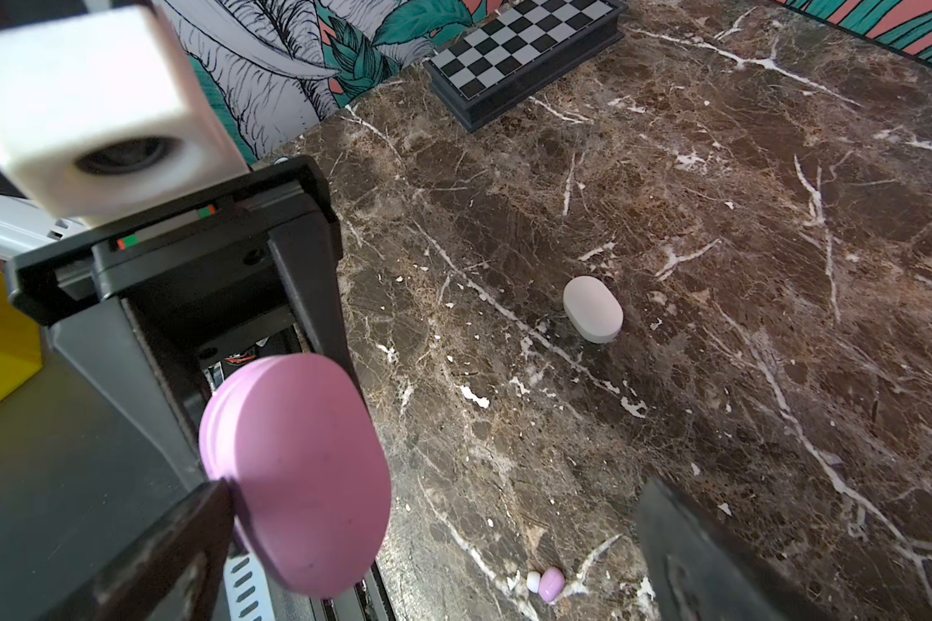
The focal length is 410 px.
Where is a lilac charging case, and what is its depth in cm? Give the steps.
Location: (289, 442)
Endpoints: (235, 507), (377, 439)
Span in pixels = sqrt((377 - 235)^2 + (507 - 439)^2) = 157 px
Real span ≈ 3.9 cm
Distance = focal length * real span / span in pixels = 410 * 3.9 / 157 = 10.2 cm
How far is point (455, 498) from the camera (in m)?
0.352
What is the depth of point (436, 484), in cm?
36.1
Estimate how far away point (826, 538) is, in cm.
28.2
